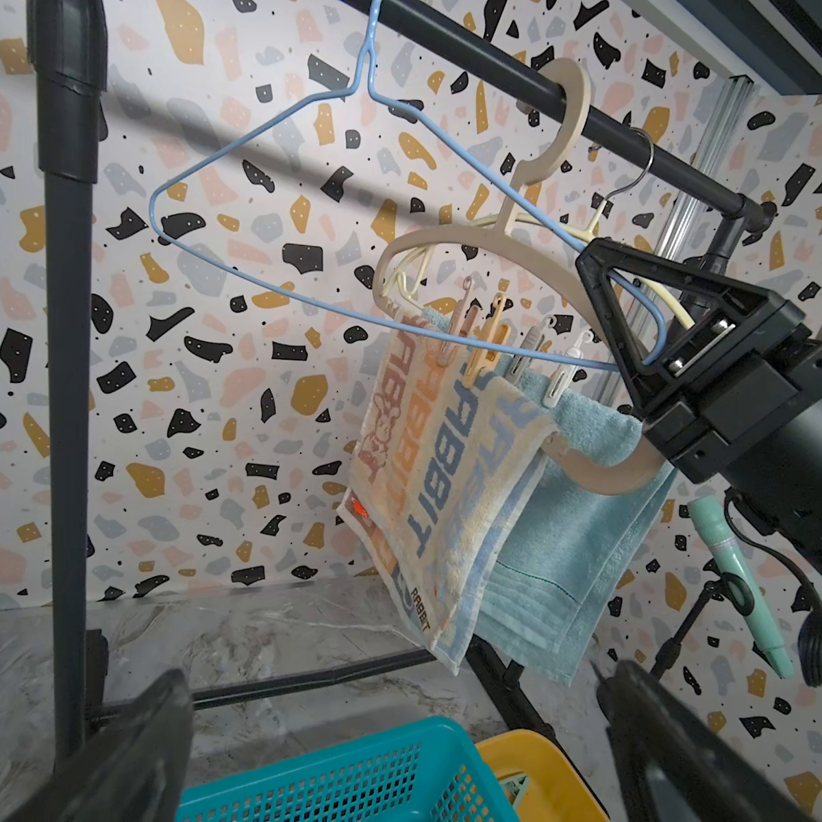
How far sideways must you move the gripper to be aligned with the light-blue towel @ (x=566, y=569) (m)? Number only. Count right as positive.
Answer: 0.141
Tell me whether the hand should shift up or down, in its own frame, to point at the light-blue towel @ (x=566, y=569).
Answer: down
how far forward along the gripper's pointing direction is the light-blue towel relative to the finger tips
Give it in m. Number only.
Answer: 0.229
